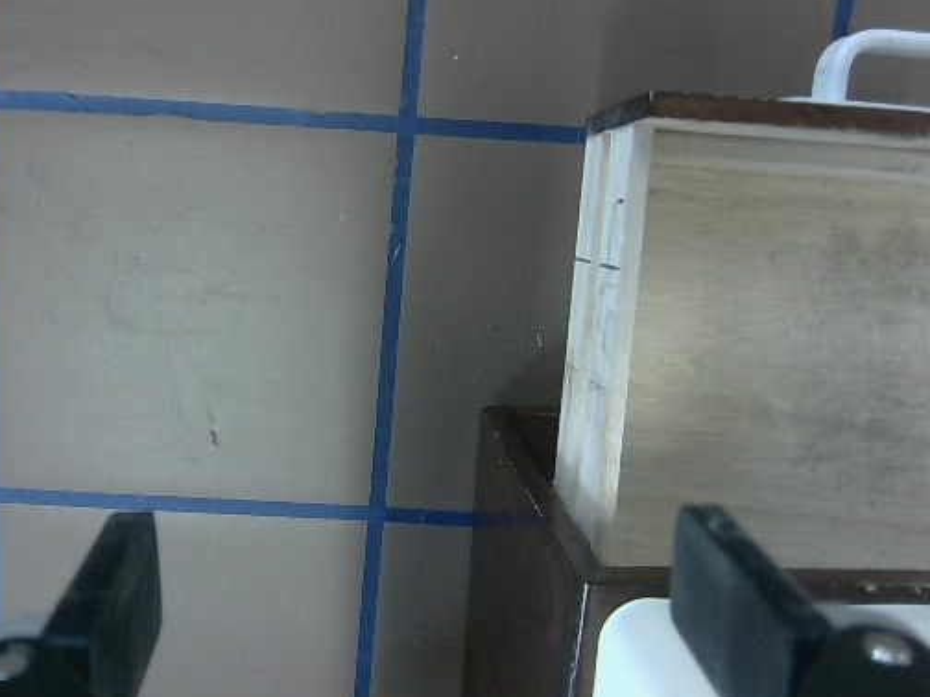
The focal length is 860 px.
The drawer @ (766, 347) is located 29.1cm from the end effector's fingertips.
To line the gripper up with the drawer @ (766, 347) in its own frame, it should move 17.0cm to the right and 2.7cm down.
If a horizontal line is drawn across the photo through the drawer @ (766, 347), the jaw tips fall below it.
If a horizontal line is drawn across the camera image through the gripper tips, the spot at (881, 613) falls below it.
